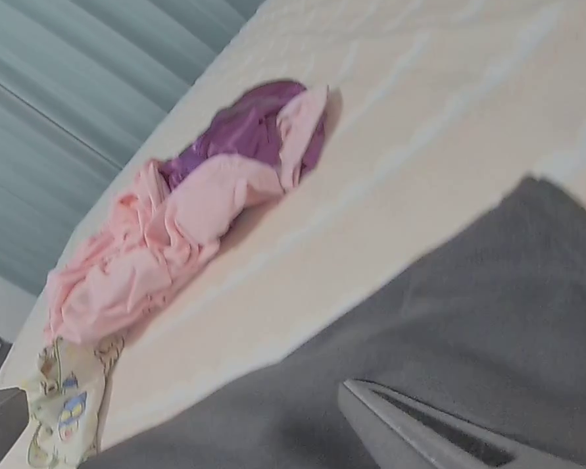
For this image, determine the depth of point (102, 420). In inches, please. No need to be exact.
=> 11 in.
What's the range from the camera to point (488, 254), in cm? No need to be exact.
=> 13 cm.
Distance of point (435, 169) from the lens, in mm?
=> 188 mm.
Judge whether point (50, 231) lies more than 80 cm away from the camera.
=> Yes.
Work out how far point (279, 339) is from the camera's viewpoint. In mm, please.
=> 198 mm.
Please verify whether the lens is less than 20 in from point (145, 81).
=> No.
